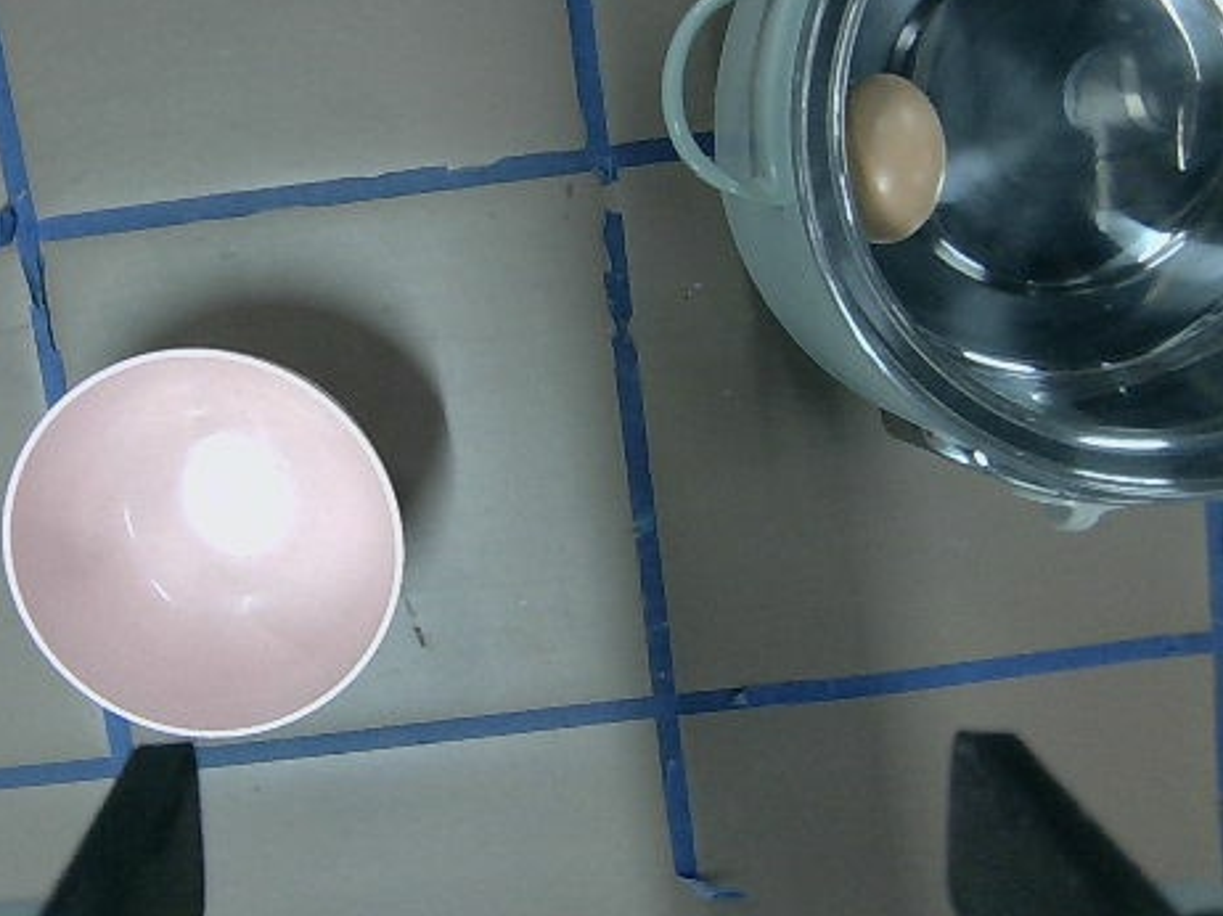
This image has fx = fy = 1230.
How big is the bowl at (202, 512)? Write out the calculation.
True span ≈ 14.8 cm
Opposite edges: (3, 544), (401, 544)
Span in pixels = 401 - 3 = 398 px
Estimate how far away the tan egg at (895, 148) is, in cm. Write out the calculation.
True span ≈ 5.6 cm
Opposite edges: (887, 76), (905, 237)
Span in pixels = √((905 - 887)² + (237 - 76)²) = 162 px
Depth = focal length · true span / span in pixels = 1230 · 5.6 / 162 = 42.5 cm
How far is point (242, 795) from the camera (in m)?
0.55
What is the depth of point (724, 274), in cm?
50.6
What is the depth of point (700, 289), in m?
0.51
